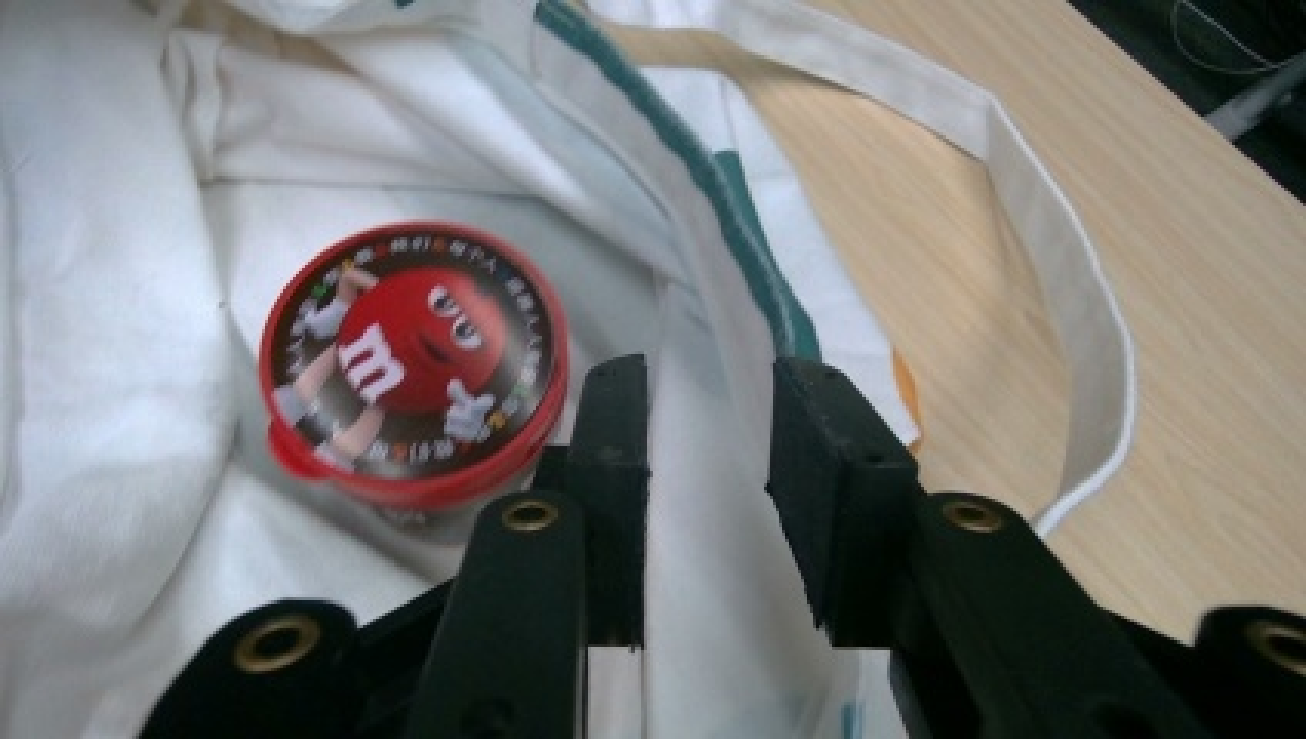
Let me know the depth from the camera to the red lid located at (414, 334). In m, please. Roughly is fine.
I'd say 0.14 m.
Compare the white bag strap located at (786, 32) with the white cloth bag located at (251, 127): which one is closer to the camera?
That would be the white cloth bag.
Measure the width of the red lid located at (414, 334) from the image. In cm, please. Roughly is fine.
I'd put it at 6 cm.
